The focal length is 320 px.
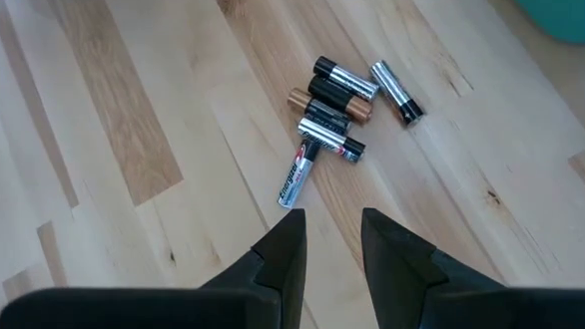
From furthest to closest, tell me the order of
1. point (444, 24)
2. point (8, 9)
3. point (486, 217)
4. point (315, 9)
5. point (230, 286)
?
point (8, 9), point (315, 9), point (444, 24), point (486, 217), point (230, 286)

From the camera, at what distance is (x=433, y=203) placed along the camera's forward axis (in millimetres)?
216

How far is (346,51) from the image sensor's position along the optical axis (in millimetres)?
246

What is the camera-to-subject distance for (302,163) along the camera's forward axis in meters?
0.225

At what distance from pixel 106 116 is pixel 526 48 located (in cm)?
32.8

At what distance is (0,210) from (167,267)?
0.164 metres

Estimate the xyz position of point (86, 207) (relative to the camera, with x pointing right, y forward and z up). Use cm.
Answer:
(-16.8, 26.5, -3.5)

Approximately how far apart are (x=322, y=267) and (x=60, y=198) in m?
0.224

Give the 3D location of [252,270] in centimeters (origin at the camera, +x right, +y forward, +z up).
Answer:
(-0.8, 6.5, -2.1)

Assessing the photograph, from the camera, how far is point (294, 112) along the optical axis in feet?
0.805

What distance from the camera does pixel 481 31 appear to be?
229 millimetres

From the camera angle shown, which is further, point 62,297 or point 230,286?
point 230,286

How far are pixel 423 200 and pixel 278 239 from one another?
0.166 m

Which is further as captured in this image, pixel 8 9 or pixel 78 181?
pixel 8 9

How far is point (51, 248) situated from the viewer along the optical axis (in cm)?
26.5

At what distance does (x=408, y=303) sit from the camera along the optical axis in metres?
0.067

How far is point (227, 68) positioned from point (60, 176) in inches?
6.61

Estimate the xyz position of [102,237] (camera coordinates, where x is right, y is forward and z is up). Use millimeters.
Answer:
(-151, 258, -58)

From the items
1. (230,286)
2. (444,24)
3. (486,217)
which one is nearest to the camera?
(230,286)

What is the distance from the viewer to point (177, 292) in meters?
0.036

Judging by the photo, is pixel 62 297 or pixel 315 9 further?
pixel 315 9

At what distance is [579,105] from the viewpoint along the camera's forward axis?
0.686 feet
